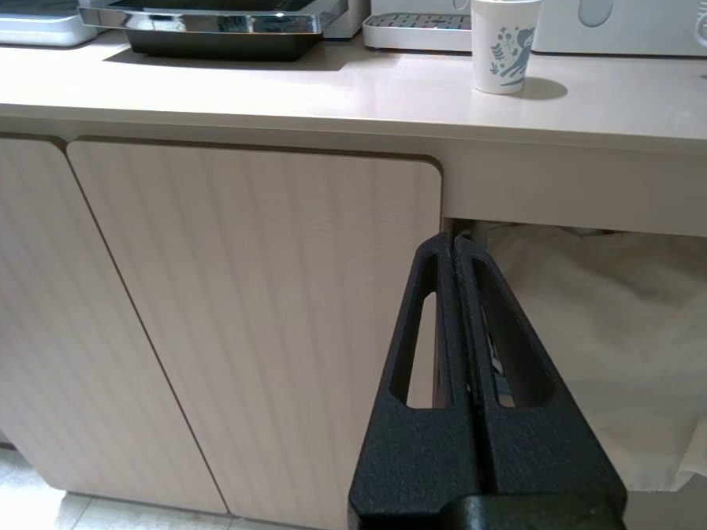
pixel <95, 463> range from camera ... 1060 mm
estimated depth of pixel <559, 134> ... 460 mm
depth of pixel <184, 64> ... 668 mm
distance from pixel <224, 402> to pixel <95, 463> ... 416 mm
depth at pixel <634, 219> ... 497 mm
